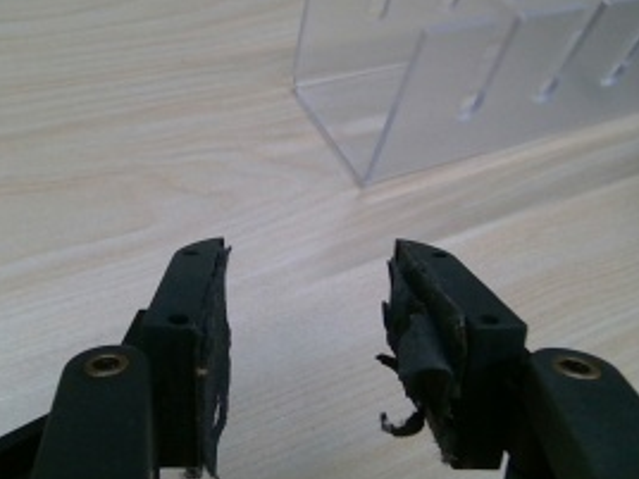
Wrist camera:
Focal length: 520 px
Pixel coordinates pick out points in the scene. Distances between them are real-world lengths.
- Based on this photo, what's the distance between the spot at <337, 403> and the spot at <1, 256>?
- 12.0 cm
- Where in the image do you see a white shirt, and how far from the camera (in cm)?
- I'd need a view that shows the white shirt, and this one doesn't.
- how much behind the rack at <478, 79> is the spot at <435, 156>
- 3.1 cm
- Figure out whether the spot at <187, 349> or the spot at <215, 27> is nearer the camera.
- The spot at <187, 349>
